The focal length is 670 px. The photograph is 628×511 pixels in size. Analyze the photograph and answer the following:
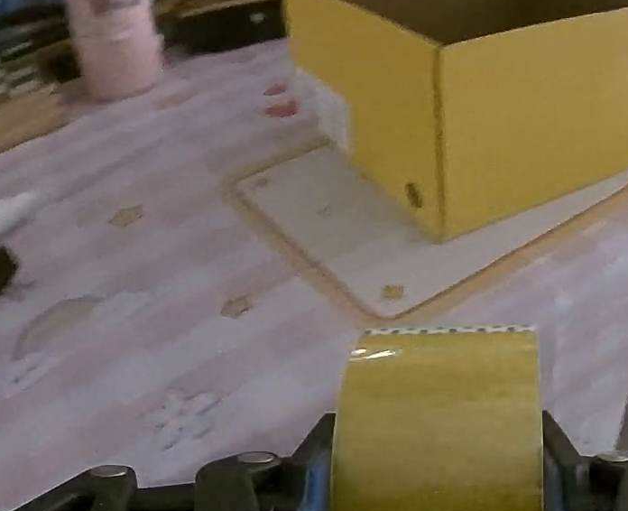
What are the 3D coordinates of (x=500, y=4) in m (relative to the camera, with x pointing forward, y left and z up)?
(0.556, -0.159, 0.225)

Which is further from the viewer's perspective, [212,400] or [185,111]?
[185,111]

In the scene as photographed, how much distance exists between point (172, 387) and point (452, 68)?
0.683 ft

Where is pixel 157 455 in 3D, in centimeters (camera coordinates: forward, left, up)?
(29.0, 7.3, -8.8)

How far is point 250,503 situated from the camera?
0.088 m

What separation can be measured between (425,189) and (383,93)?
0.063 metres

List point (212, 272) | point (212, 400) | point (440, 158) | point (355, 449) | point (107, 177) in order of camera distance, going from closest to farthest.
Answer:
point (355, 449), point (212, 400), point (440, 158), point (212, 272), point (107, 177)

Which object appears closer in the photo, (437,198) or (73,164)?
(437,198)

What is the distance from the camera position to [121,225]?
17.88 inches

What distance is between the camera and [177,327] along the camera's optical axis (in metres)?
0.359

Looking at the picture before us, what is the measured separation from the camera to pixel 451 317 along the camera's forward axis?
33.5 cm

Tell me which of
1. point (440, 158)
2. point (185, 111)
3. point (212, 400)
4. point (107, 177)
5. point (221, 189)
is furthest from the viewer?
point (185, 111)

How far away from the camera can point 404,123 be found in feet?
1.227

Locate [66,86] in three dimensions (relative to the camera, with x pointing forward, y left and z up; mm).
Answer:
(723, 289, 190)

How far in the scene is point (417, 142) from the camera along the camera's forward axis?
366mm

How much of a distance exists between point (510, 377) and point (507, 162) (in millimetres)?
265

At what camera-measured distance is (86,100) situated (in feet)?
2.205

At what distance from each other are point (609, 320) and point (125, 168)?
14.87 inches

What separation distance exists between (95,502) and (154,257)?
336 millimetres

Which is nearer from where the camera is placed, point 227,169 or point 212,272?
point 212,272

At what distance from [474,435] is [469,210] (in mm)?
272

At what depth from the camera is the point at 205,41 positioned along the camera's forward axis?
0.718 m

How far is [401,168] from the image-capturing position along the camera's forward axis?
1.310 ft
